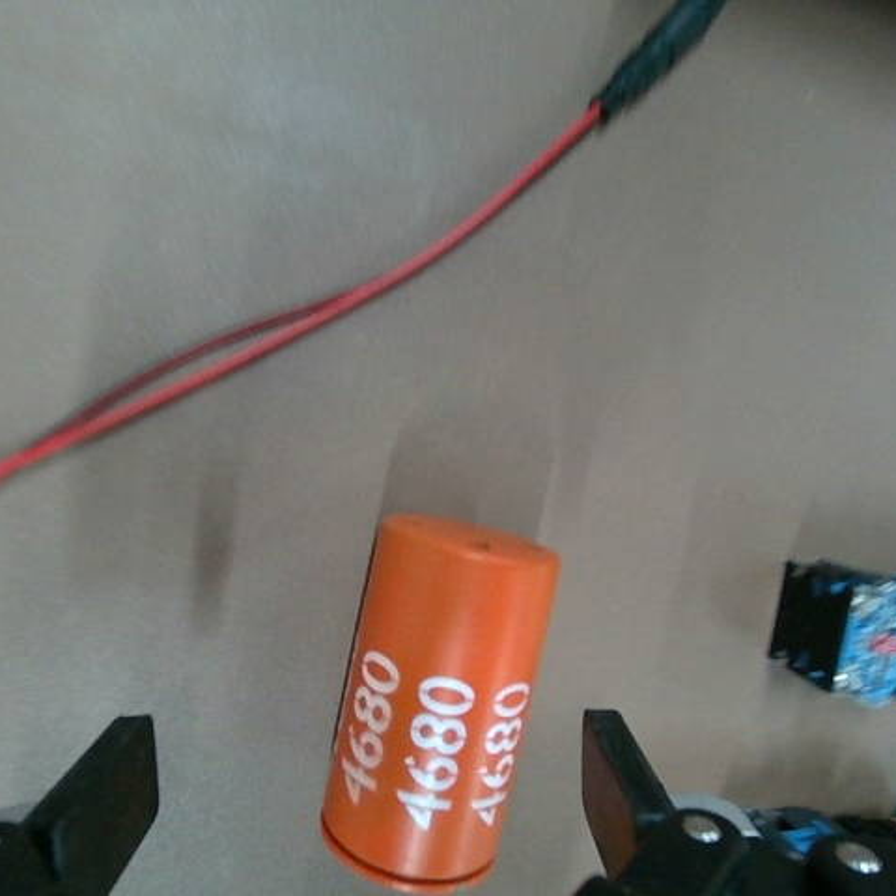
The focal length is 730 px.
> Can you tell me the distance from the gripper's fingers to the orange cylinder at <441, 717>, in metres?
Around 0.017 m
